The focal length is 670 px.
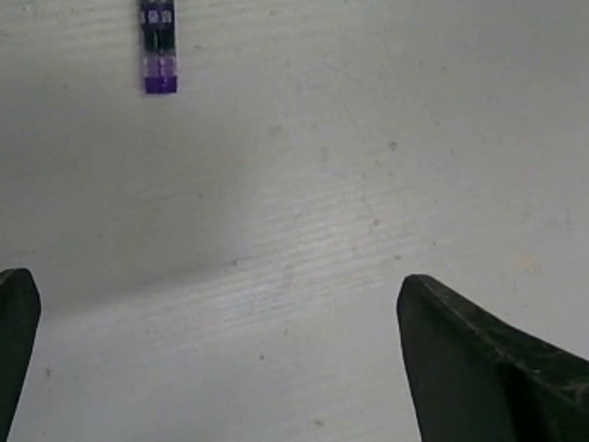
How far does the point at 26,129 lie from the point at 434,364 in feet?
0.425

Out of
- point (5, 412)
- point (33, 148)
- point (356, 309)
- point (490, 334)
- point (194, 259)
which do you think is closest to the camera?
point (490, 334)

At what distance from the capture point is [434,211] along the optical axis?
23.4 centimetres

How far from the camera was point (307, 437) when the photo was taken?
23.7 centimetres

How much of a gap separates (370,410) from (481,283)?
0.060 m

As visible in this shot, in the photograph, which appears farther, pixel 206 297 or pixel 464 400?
pixel 206 297

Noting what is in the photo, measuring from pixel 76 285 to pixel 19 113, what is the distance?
0.053 metres

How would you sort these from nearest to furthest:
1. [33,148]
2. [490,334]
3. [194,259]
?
[490,334], [33,148], [194,259]

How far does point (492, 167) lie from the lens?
0.781 feet

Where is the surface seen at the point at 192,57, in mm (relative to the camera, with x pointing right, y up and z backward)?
(-30, 49, -198)

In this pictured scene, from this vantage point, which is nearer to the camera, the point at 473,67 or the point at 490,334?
the point at 490,334

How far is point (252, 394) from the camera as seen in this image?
8.91 inches

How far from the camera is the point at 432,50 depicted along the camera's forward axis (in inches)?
8.74

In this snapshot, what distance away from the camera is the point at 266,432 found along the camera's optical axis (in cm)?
23.1

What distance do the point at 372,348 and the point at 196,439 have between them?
2.67 inches

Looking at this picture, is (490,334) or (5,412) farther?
(5,412)

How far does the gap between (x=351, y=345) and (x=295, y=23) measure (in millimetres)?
109

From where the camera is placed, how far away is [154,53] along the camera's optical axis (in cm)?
18.8

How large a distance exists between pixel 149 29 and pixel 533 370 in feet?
0.457

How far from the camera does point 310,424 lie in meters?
0.236

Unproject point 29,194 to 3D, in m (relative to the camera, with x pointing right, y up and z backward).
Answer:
(-0.077, 0.008, -0.190)

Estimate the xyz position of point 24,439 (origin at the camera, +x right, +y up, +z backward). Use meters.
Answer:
(-0.084, -0.068, -0.204)

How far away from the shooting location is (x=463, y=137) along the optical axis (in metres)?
0.232
